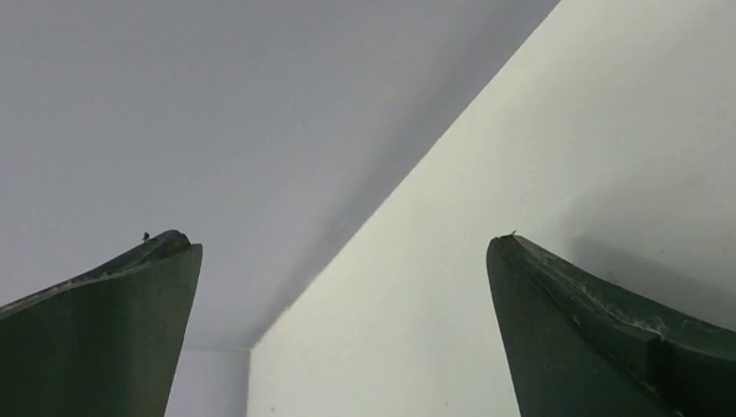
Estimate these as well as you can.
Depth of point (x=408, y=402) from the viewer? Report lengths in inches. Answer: 9.4 inches
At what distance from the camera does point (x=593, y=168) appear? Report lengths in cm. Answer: 14.4 centimetres
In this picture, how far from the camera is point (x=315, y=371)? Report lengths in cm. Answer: 39.9 centimetres
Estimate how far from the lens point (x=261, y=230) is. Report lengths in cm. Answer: 37.2 centimetres
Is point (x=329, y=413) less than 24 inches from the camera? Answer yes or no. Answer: yes
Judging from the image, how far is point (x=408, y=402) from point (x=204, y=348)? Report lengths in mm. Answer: 589 millimetres
